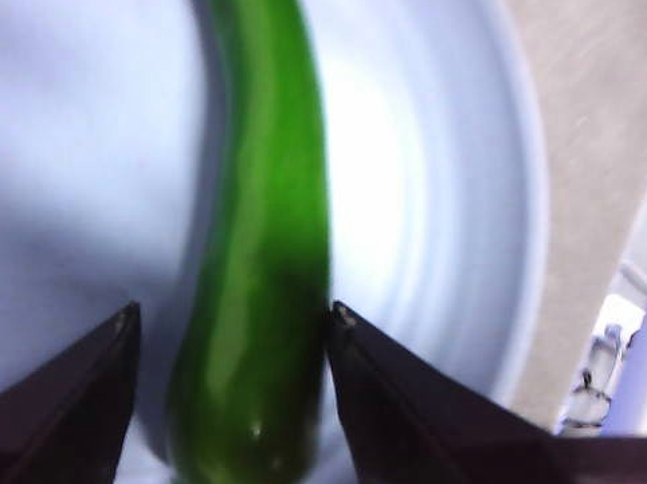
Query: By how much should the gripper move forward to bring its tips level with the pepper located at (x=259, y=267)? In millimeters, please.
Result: 15 millimeters
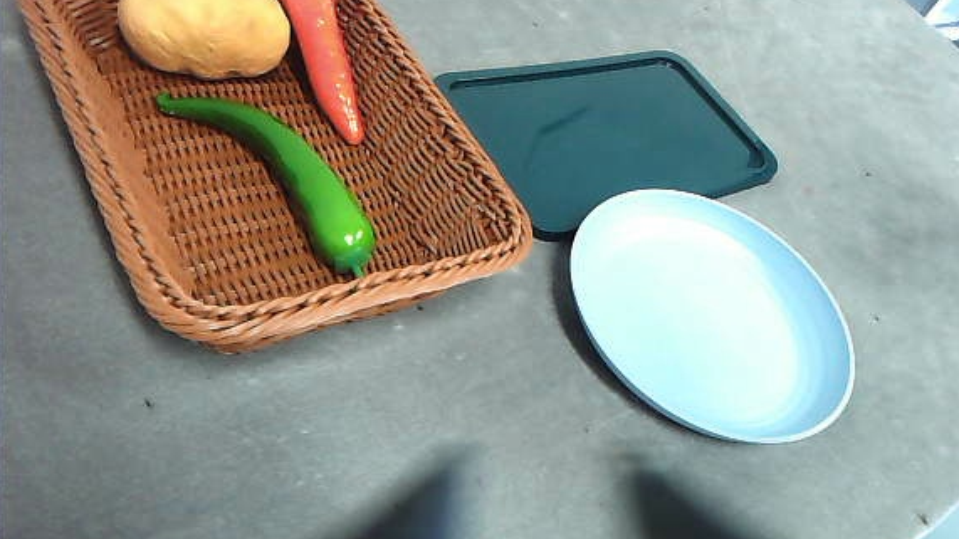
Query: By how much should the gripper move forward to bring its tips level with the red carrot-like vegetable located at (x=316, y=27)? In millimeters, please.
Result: 384 millimeters
